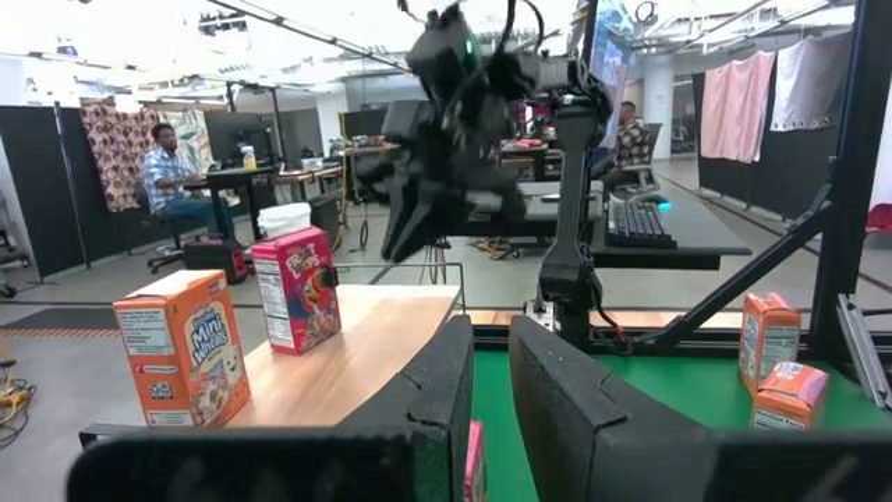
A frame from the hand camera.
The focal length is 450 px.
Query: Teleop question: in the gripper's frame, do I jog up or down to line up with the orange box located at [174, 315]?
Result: down
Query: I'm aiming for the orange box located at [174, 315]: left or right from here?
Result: left
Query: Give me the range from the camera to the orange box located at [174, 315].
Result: ~0.321 meters
